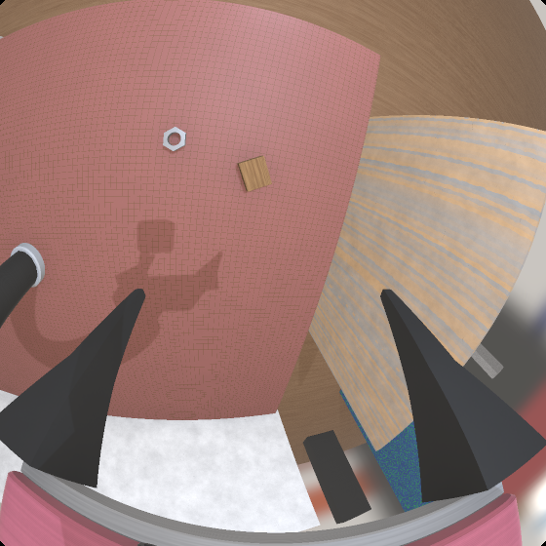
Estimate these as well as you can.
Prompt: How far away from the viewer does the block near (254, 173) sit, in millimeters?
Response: The camera sees the block near (254, 173) at a depth of 336 mm.

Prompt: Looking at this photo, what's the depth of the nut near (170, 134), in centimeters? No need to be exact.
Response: The nut near (170, 134) is at a depth of 28 cm.

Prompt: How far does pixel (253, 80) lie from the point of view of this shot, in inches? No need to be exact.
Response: Pixel (253, 80) is at a depth of 11 in.

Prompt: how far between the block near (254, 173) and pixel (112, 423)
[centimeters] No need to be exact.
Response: Measured in 3D, the distance from the block near (254, 173) to pixel (112, 423) is 84 cm.

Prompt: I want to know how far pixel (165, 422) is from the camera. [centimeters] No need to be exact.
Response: Measured from the camera, pixel (165, 422) is 62 cm away.

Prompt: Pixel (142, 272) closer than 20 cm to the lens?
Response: Nope

